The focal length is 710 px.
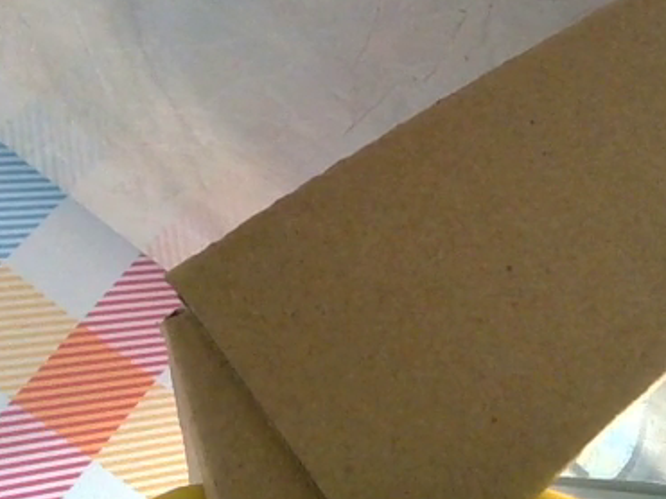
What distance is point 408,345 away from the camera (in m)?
0.082

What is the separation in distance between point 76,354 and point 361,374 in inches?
24.30

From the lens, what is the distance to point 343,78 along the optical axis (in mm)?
255

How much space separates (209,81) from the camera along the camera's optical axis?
315 mm

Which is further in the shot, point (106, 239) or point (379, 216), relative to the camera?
point (106, 239)

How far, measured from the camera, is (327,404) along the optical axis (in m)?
0.079

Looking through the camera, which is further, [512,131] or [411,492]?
[512,131]

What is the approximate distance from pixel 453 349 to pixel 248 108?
0.814ft

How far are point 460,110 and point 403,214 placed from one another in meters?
0.019

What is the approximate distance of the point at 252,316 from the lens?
0.084 metres

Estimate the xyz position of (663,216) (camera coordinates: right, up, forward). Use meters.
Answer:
(0.043, 0.004, 0.091)

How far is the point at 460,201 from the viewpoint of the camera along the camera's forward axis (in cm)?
9.1

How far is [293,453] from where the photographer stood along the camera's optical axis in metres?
0.078

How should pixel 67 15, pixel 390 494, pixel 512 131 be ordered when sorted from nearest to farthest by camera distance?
pixel 390 494
pixel 512 131
pixel 67 15

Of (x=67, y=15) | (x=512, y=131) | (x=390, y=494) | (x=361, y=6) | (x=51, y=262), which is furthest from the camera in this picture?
(x=51, y=262)

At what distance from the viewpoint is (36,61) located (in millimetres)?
417

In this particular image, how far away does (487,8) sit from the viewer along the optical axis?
0.629ft

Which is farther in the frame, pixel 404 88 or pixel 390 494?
pixel 404 88

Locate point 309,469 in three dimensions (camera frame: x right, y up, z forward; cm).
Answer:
(-0.2, -2.4, 7.6)

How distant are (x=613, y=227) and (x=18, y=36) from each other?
398 mm

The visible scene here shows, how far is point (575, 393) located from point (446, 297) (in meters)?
0.019

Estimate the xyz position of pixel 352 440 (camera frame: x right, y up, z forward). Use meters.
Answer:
(0.002, -0.021, 0.077)
